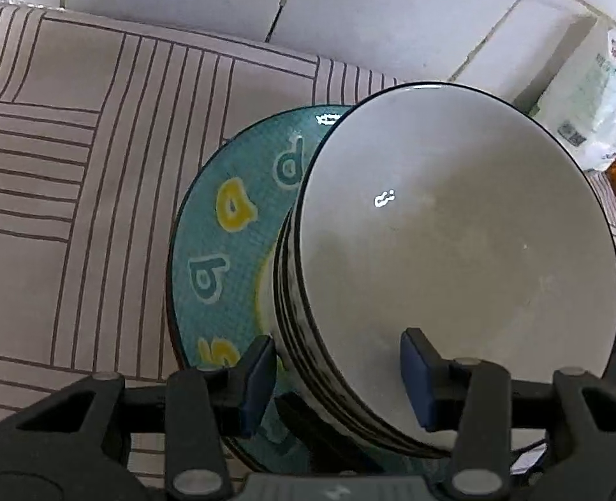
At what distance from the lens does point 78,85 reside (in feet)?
0.771

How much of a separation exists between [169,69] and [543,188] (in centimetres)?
21.6

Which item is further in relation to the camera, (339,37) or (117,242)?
(339,37)

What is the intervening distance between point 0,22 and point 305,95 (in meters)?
0.209

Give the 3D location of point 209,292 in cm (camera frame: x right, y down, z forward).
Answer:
(-3.7, 1.6, 17.6)

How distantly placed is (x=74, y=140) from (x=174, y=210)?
67 millimetres

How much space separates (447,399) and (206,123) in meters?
0.209

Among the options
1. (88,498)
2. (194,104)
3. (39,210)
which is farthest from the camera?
(194,104)

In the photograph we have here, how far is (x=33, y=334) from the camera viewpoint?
177mm

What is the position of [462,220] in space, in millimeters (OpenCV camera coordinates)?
(58, -11, 173)

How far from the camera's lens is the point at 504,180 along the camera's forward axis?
167 millimetres

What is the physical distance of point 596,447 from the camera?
0.060 m

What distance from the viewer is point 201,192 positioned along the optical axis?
18.9 centimetres

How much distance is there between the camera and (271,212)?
0.637 feet

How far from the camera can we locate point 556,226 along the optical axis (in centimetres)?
16.1

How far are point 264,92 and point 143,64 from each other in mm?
77

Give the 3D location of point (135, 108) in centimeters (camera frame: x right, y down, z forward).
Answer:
(-9.6, -7.8, 24.3)

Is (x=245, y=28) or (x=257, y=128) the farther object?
(x=245, y=28)

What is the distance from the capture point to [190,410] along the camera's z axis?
0.081 metres

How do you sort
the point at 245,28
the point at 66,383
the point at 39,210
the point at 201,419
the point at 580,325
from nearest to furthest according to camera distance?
1. the point at 201,419
2. the point at 580,325
3. the point at 66,383
4. the point at 39,210
5. the point at 245,28

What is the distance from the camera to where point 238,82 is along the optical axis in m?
0.277

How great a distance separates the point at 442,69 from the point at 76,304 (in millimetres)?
317
